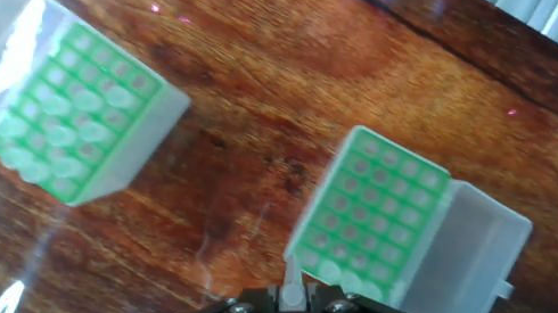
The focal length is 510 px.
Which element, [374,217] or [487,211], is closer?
[374,217]

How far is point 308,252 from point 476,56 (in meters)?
0.281

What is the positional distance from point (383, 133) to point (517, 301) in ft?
0.726

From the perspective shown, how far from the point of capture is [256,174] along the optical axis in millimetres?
531

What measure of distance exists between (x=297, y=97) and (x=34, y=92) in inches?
9.50

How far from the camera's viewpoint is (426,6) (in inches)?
20.57

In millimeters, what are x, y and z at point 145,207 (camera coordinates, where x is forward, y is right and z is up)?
(536, -137, -53)

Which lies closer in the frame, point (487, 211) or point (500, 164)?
point (487, 211)

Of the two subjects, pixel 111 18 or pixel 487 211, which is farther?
pixel 111 18

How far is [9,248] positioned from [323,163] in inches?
13.11

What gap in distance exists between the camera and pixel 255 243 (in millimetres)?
532

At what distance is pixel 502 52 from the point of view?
0.521 m

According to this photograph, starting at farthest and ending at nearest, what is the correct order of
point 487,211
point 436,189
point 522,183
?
point 522,183 > point 487,211 > point 436,189

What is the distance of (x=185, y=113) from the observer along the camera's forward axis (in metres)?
0.533

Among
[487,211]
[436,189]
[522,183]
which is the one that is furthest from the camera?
[522,183]

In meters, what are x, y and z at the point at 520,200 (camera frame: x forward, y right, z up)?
(0.523, 0.249, -0.046)

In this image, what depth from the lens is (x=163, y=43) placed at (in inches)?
20.97

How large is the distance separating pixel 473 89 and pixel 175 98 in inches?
11.74

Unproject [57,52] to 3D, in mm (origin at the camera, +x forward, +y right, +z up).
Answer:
(403, -169, 79)

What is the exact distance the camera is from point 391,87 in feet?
1.721

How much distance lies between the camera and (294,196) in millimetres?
530

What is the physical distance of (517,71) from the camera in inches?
20.49

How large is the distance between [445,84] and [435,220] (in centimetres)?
18.3
